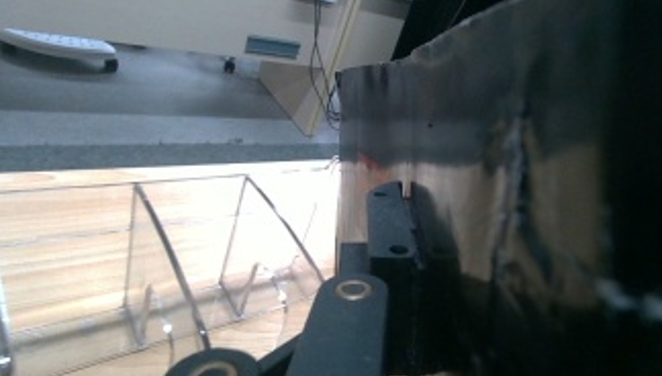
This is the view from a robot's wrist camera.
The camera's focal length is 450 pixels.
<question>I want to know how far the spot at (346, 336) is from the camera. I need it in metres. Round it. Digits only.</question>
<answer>0.06</answer>
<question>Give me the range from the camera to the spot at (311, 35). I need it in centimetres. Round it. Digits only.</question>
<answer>174</answer>
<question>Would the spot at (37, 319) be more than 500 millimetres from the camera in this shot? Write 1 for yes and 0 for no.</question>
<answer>0</answer>
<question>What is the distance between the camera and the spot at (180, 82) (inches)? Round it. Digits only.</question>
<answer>80</answer>
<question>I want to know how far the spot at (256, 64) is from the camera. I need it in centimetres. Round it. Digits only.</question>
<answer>242</answer>
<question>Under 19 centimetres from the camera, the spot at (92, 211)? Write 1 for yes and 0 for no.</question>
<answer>0</answer>
